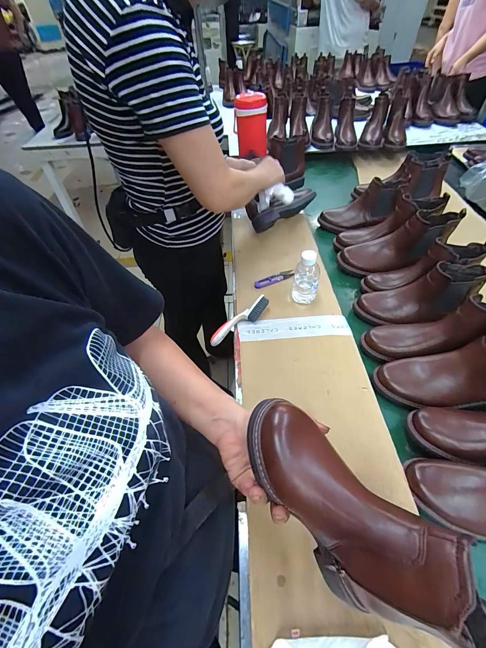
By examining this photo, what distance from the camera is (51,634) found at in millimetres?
165

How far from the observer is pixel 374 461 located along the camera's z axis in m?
0.473

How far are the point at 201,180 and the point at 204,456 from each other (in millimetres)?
482

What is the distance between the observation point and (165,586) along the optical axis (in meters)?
0.271

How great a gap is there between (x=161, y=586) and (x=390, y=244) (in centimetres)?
81.2

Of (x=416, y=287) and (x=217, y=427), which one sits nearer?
(x=217, y=427)

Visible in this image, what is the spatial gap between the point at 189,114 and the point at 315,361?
0.494 metres

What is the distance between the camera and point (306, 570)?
0.391 meters

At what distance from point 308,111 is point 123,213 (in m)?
1.308

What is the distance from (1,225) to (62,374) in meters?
0.104

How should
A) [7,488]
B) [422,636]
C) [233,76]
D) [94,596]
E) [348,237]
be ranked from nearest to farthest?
1. [7,488]
2. [94,596]
3. [422,636]
4. [348,237]
5. [233,76]

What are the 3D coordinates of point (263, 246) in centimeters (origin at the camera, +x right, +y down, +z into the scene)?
(6.0, -23.3, 86.8)

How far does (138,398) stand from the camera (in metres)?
0.243

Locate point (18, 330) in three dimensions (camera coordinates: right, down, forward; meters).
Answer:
(-0.142, 0.004, 0.180)

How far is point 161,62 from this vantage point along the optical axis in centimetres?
42.2

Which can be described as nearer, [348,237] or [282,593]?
[282,593]

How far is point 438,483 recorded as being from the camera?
1.503 ft

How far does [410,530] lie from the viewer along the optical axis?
0.242m

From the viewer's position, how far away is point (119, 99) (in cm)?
45.6

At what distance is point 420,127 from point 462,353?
4.437 ft

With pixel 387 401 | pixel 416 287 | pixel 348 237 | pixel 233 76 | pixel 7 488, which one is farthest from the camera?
pixel 233 76

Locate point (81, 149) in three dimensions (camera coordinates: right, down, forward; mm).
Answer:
(-894, -960, 1573)

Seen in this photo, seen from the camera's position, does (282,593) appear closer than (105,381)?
No
